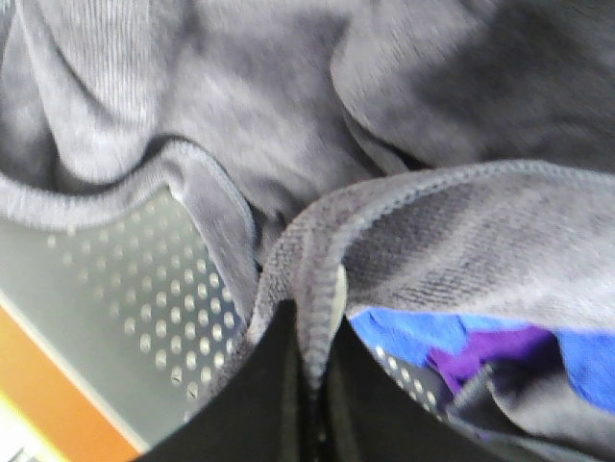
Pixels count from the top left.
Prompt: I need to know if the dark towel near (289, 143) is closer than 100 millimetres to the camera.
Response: No

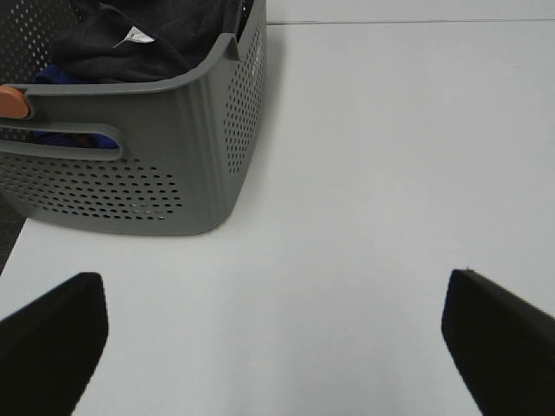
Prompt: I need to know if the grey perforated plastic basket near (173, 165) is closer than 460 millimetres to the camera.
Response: Yes

